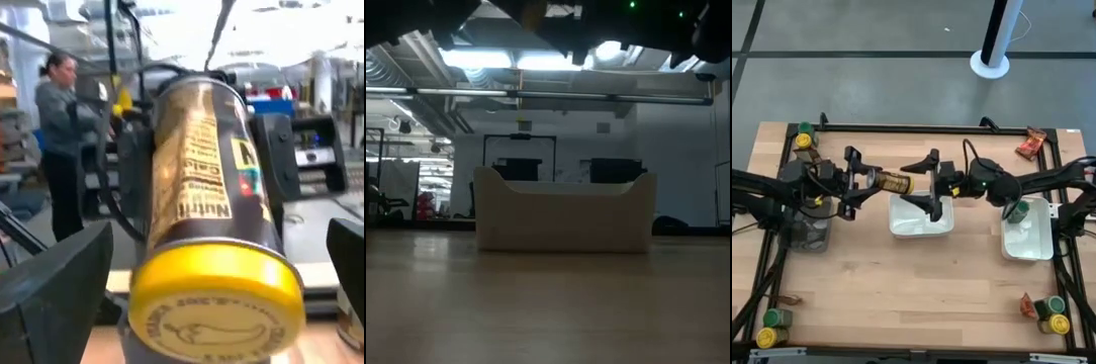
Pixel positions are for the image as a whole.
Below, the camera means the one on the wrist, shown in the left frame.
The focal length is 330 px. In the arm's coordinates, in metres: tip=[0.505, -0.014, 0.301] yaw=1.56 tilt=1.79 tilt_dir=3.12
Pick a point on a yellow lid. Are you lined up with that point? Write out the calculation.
Yellow lid: pixel (214, 291)
Going straight down, the gripper lands at: (215, 235)
Gap right in the picture ≈ -0.004 m
Gap up in the picture ≈ -0.032 m
Picture right, in the arm's axes = (cos(yaw), sin(yaw)) = (cos(1.56), sin(1.56)) = (0.011, 1.000)
Picture up, in the arm's axes = (-sin(yaw), cos(yaw)) = (-1.000, 0.011)
Move = gap right × picture right + gap up × picture up = -0.004 × (0.011, 1.000) + (-0.032) × (-1.000, 0.011) = (0.032, -0.004) m
New position = tip + move = (0.505, -0.014) + (0.032, -0.004) = (0.537, -0.018) m
Length of the move = √(0.032² + (-0.004)²) = 0.032 m
Lined up (within 0.02 m)? 0.032 ≥ 0.02, so no
